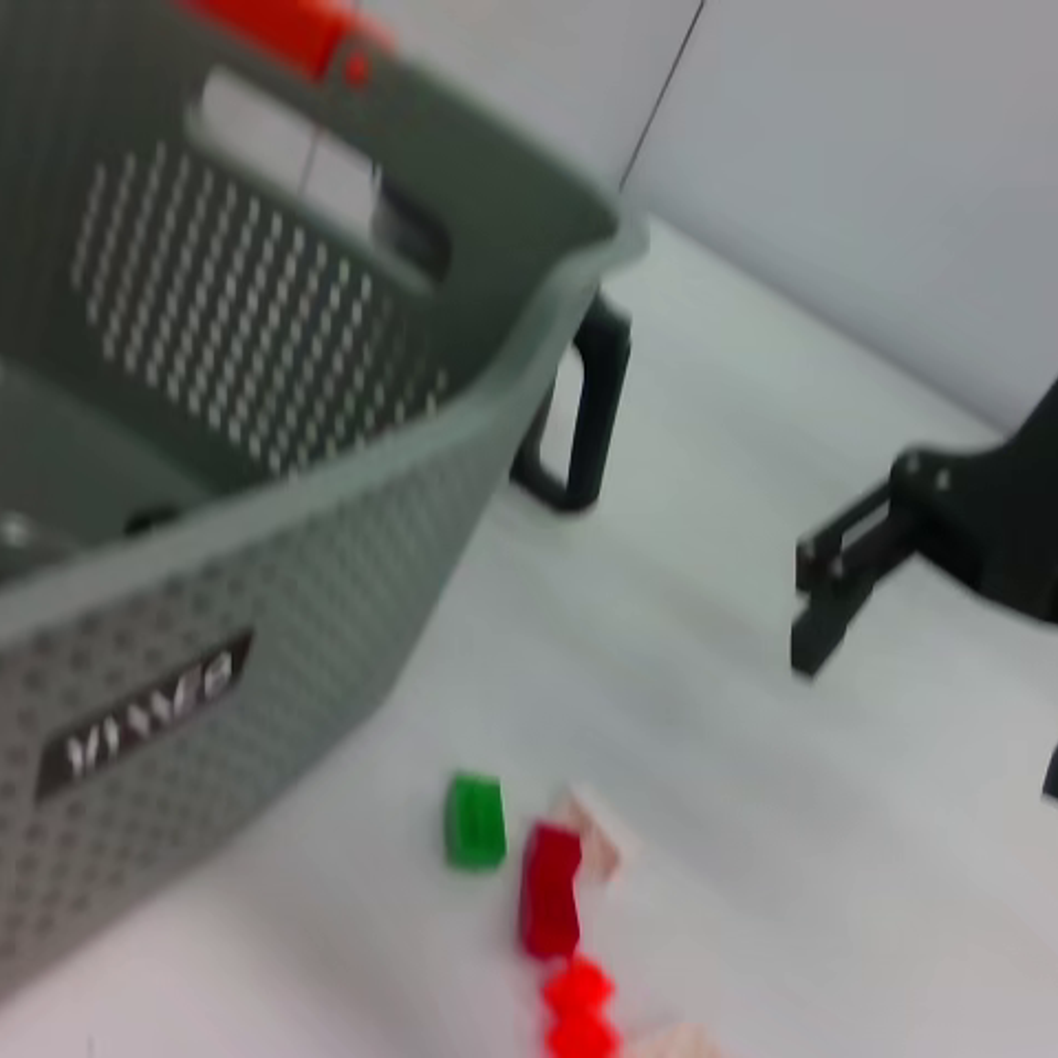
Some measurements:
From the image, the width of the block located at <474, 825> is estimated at 1.8 centimeters.
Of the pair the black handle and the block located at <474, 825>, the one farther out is the black handle.
